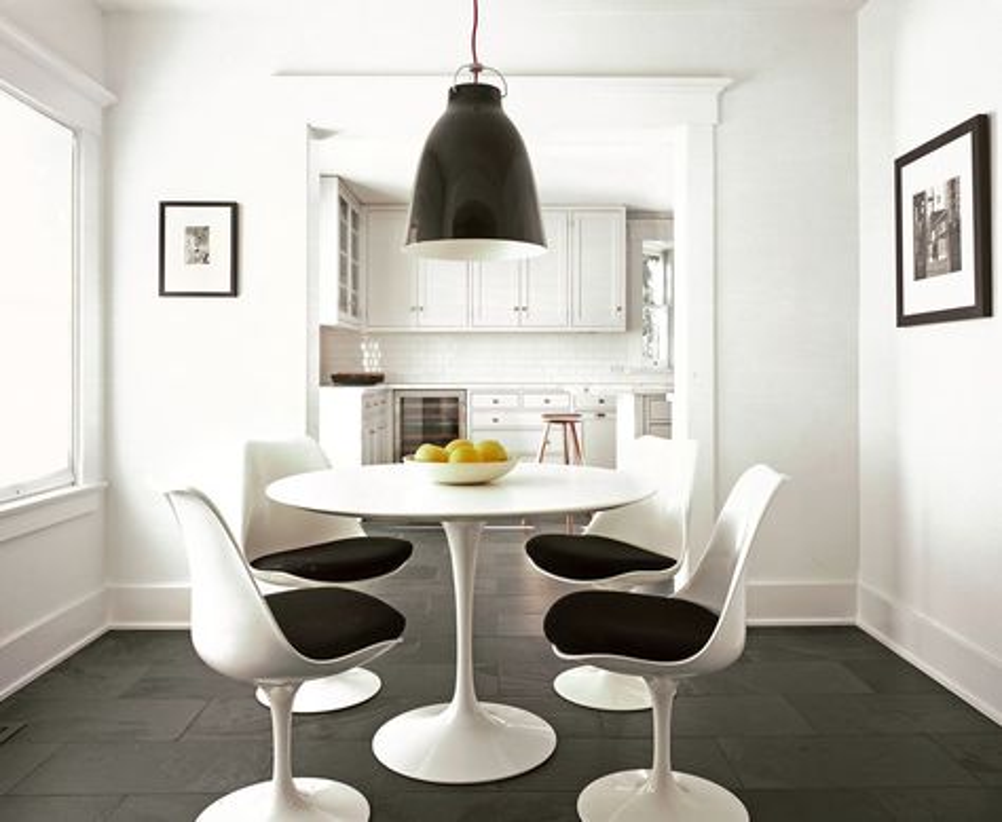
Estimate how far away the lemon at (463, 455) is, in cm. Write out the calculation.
Opposite edges: (448, 455), (478, 454)
Actual size ≈ 8.3 cm
Size in the image = sqrt((478 - 448)^2 + (455 - 454)^2) = 30 px
Focal length ≈ 820 px
Distance = focal length * actual size / size in the image = 820 * 8.3 / 30 = 226.9 cm
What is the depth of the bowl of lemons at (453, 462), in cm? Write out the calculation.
Opposite edges: (404, 462), (515, 462)
Actual size ≈ 31.0 cm
Size in the image = 515 - 404 = 111 px
Distance = focal length * actual size / size in the image = 820 * 31.0 / 111 = 229.0 cm
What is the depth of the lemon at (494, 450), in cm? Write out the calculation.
Opposite edges: (476, 450), (506, 450)
Actual size ≈ 8.5 cm
Size in the image = 506 - 476 = 30 px
Distance = focal length * actual size / size in the image = 820 * 8.5 / 30 = 232.3 cm
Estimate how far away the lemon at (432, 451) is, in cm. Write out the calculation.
Opposite edges: (413, 455), (448, 457)
Actual size ≈ 10.0 cm
Size in the image = sqrt((448 - 413)^2 + (457 - 455)^2) = 35 px
Distance = focal length * actual size / size in the image = 820 * 10.0 / 35 = 234.3 cm
